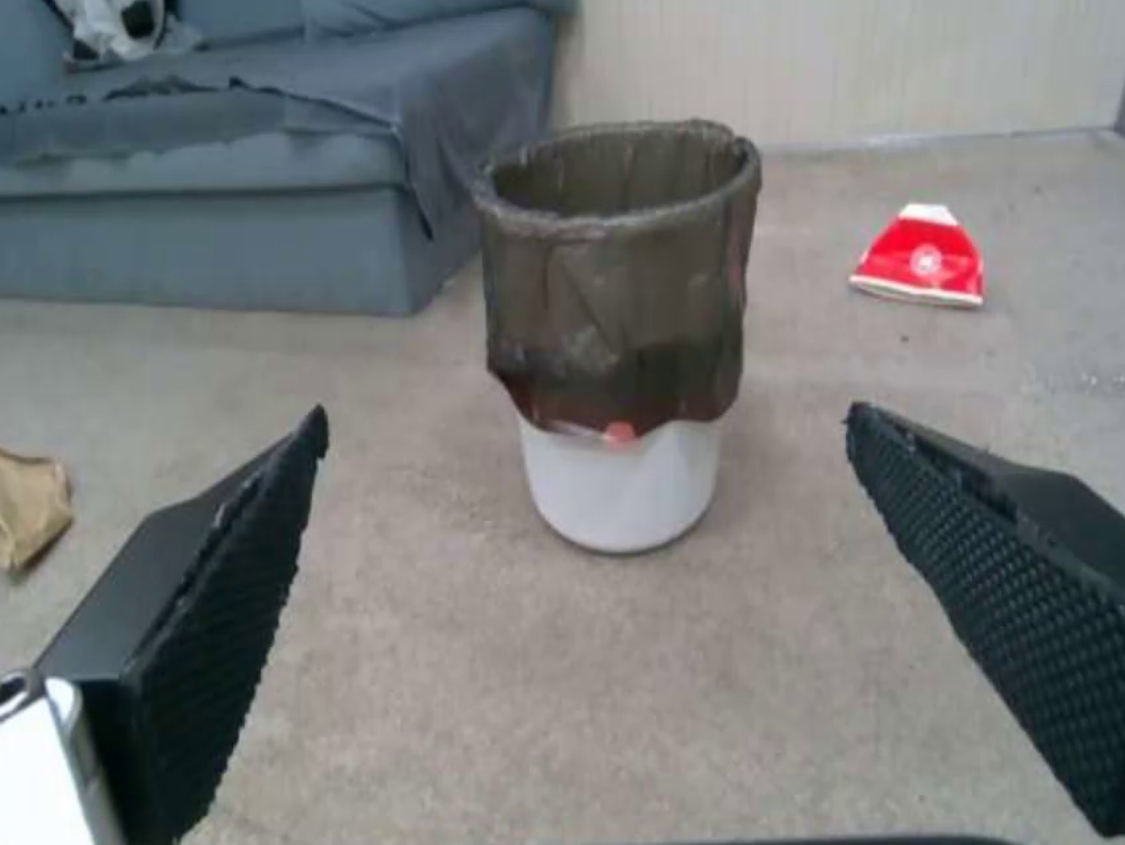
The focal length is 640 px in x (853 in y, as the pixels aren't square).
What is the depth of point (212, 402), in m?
0.933
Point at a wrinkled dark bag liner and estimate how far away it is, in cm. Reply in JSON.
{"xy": [615, 224], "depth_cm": 41.6}
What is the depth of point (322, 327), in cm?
110.7
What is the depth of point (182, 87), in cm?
107.8
